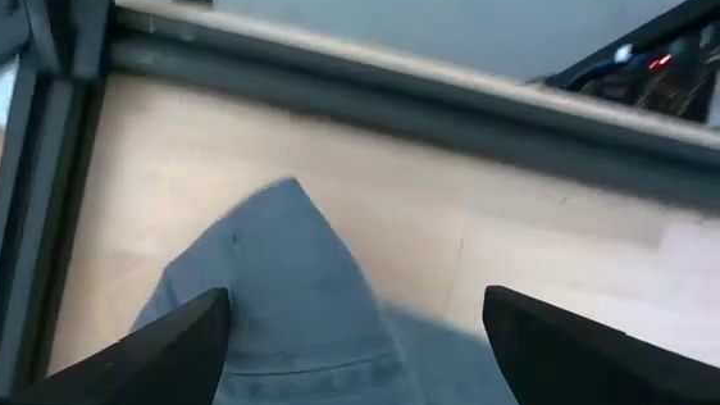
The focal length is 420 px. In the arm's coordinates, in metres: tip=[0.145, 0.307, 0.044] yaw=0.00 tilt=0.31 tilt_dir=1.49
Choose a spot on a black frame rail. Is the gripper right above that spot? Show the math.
Black frame rail: pixel (413, 101)
Where the gripper would land: (351, 300)
Error right in the picture ≈ 0.023 m
Error up in the picture ≈ 0.059 m
Picture right, in the arm's axes = (cos(yaw), sin(yaw)) = (cos(0.00), sin(0.00)) = (1.000, 0.000)
Picture up, in the arm's axes = (-sin(yaw), cos(yaw)) = (0.000, 1.000)
Move = error right * picture right + error up * picture up = 0.023 * (1.000, 0.000) + 0.059 * (0.000, 1.000) = (0.023, 0.059) m
New position = tip + move = (0.145, 0.307) + (0.023, 0.059) = (0.168, 0.366) m
Distance to move = sqrt(0.023^2 + 0.059^2) = 0.063 m
Lined up (within 0.02 m)? 0.063 >= 0.02, so no
